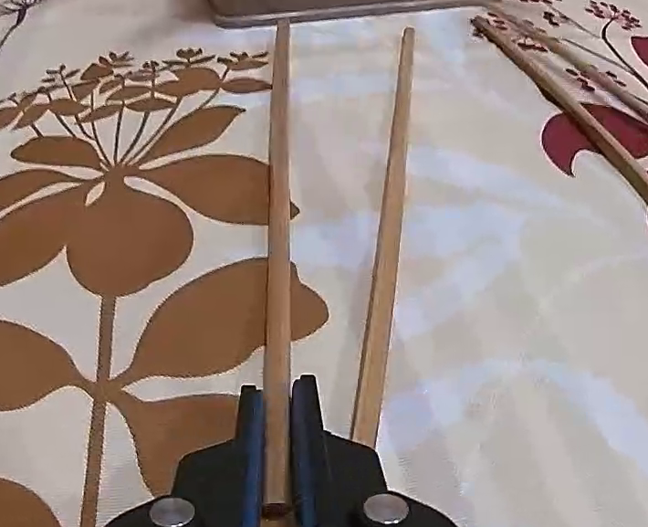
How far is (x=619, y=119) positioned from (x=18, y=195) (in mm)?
258

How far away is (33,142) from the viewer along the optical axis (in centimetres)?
20.8

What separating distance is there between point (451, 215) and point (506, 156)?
4.3 centimetres

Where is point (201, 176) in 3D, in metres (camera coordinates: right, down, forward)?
(-0.043, -0.031, 0.192)

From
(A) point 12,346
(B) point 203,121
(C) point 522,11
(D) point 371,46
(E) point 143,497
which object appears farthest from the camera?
(C) point 522,11

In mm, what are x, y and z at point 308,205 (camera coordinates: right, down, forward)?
(-5, -19, 182)

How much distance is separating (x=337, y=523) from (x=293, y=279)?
92 millimetres

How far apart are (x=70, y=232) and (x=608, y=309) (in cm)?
17.3

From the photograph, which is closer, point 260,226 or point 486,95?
point 260,226

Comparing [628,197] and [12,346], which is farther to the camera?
[628,197]

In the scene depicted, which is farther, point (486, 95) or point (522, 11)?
point (522, 11)

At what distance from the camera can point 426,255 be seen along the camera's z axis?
16.8 centimetres

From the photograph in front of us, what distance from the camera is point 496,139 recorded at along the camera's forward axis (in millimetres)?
211

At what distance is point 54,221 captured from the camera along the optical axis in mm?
175

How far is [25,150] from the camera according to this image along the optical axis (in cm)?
20.5

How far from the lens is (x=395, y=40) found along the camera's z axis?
0.877ft

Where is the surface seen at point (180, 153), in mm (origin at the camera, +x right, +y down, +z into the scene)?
(-53, -41, 202)

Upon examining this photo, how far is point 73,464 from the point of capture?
120 mm

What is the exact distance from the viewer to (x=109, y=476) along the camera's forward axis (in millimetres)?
119

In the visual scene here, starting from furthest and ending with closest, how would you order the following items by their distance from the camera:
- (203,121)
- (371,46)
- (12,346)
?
(371,46) → (203,121) → (12,346)

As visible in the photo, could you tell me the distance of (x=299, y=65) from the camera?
0.248 metres

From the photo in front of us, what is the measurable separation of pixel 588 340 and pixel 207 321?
4.26 inches

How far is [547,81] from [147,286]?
20.0cm
